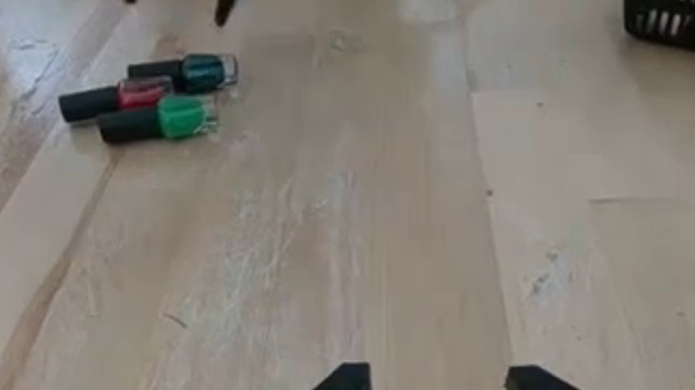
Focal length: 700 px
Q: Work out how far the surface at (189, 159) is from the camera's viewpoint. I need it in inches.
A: 14.3 inches from the camera.
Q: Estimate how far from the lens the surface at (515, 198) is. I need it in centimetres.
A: It's 32.4 centimetres away.
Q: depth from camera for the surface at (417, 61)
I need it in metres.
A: Roughly 0.433 metres.
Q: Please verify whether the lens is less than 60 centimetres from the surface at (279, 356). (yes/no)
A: yes
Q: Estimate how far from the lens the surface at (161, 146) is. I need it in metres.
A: About 0.376 metres.
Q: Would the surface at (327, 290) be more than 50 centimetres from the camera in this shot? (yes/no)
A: no
